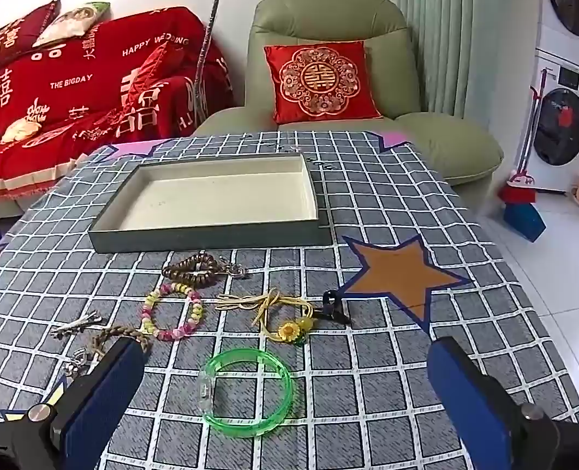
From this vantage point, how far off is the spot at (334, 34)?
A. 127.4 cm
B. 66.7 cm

A.

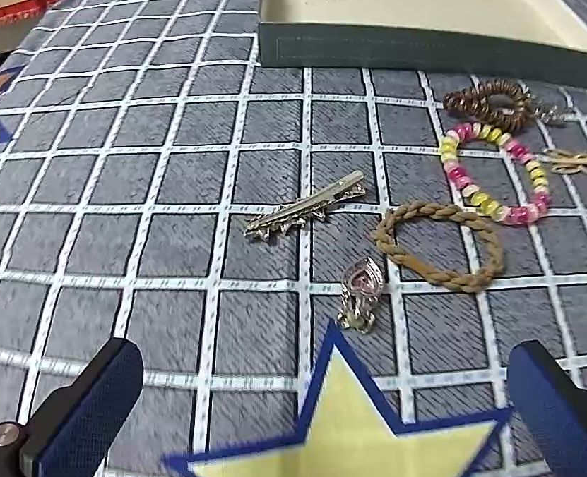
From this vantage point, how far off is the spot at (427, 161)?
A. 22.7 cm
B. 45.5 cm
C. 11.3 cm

A.

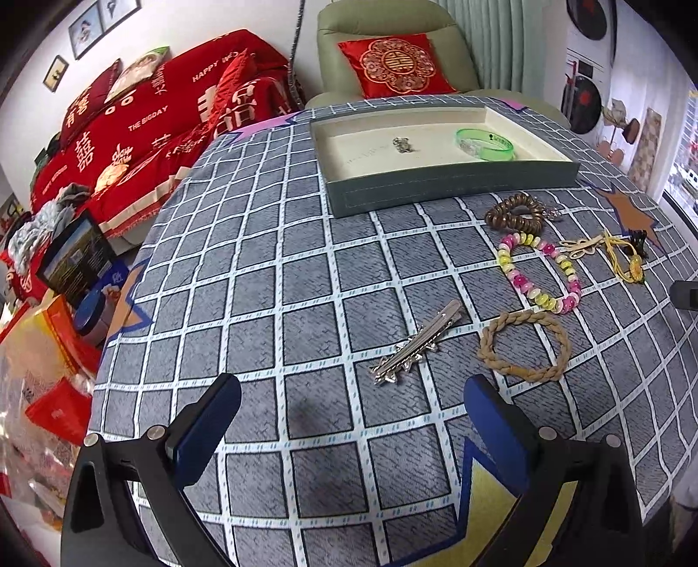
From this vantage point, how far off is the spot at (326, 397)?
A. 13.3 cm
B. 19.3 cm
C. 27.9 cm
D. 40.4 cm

A.

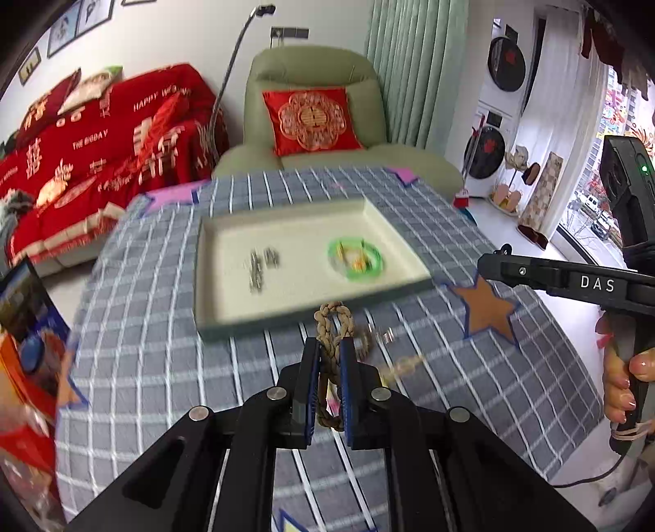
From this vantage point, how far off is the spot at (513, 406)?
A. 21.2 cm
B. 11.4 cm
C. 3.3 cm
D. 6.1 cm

A.

